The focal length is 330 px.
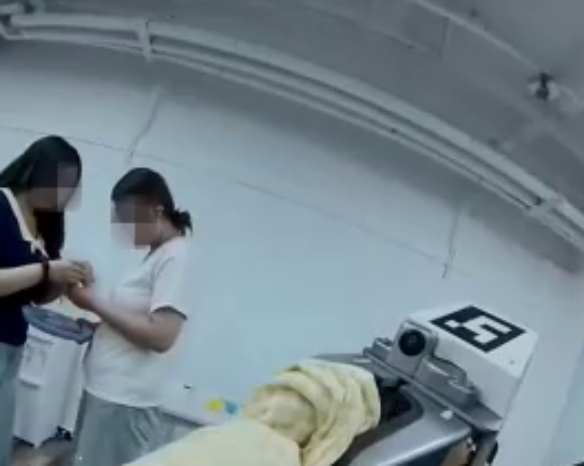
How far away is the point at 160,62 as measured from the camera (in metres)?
2.613

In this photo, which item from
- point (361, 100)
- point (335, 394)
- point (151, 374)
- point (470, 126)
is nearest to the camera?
point (335, 394)

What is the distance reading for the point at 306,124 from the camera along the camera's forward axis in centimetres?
262.7

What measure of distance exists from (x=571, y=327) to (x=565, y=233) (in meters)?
0.992

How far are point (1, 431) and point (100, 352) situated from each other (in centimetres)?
58.7

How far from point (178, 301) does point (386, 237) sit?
183.2 cm

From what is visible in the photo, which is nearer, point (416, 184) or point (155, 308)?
point (155, 308)

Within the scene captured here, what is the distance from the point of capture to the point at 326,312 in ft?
7.482

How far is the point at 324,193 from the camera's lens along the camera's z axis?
2.500 metres

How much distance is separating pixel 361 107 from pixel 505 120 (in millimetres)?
1297

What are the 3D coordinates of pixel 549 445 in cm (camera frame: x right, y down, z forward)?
(251.2, 177.2, 228.5)

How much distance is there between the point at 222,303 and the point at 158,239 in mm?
1157

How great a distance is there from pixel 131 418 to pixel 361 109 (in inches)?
83.81

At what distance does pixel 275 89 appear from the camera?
223.7 centimetres

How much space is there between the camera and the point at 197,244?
227.6cm

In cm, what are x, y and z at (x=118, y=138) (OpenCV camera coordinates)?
(-125.5, -76.6, 240.3)

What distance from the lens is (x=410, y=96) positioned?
2.542 metres

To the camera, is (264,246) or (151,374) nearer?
(151,374)

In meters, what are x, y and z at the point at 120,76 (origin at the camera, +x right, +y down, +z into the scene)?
(-1.304, -1.320, 2.538)

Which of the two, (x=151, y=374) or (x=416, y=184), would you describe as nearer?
(x=151, y=374)

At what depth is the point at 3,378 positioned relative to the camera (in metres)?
0.826

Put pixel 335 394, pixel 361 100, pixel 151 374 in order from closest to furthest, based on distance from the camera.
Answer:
pixel 335 394 < pixel 151 374 < pixel 361 100

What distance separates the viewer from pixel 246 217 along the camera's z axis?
2.373 metres
